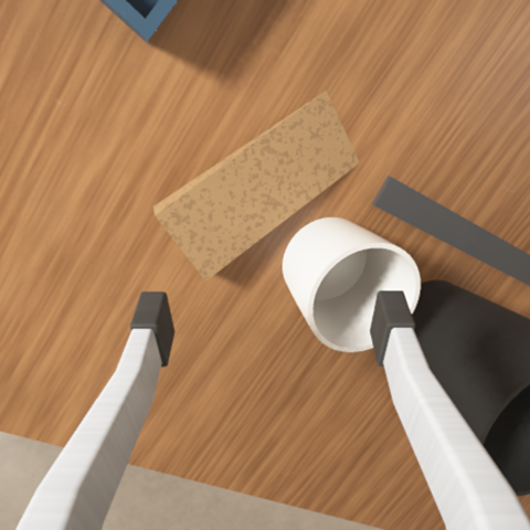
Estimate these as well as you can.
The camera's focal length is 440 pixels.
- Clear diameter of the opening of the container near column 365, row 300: 5 cm
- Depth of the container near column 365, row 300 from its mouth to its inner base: 5 cm
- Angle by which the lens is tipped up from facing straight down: 28 deg
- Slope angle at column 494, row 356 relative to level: 83 deg
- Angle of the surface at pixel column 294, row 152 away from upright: 82 deg
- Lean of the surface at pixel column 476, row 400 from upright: 7 deg
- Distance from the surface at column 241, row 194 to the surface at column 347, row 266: 8 cm
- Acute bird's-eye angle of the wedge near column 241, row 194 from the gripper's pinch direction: 30 deg
